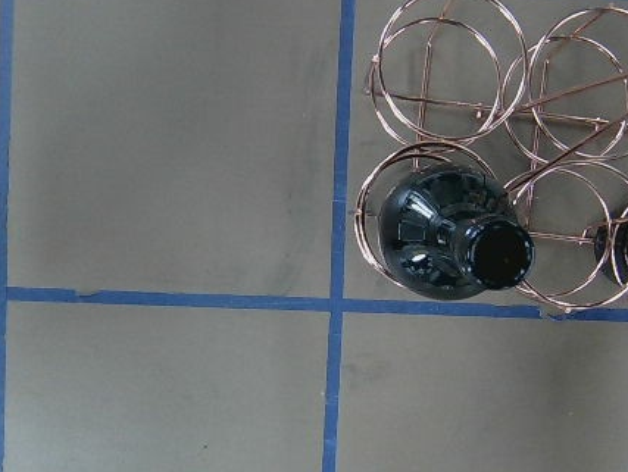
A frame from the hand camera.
Q: Distance from the spot at (50, 444) to the spot at (430, 238)? [centimeters]
A: 34.1
Q: Depth of the spot at (430, 238) from the viewer? [centimeters]
A: 32.3
Q: What is the depth value of the spot at (408, 27)? [centimeters]
A: 45.3
